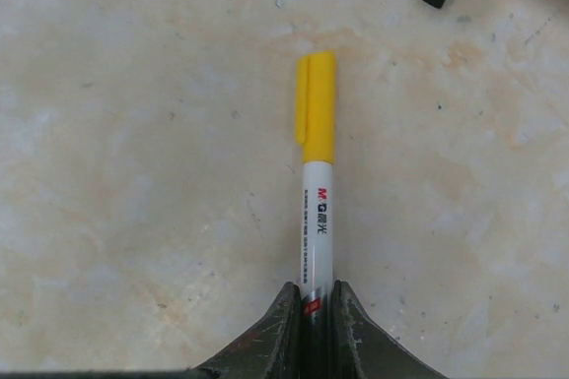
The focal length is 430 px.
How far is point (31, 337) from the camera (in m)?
0.148
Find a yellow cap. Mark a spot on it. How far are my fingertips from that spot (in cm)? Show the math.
Where the fingertips would meet: at (320, 291), depth ≈ 14.9 cm
Yellow cap: at (315, 67), depth ≈ 14.6 cm
Forward = object depth − fingertip depth = 14.6 − 14.9 = -0.3 cm
Right of the fingertips ≈ -0.2 cm
Down from the fingertips ≈ -7.7 cm
Distance = √(forward² + right² + down²) = √((-0.3)² + (-0.2)² + (-7.7)²) = 7.7 cm
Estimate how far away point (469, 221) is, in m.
0.165
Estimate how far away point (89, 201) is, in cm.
15.1
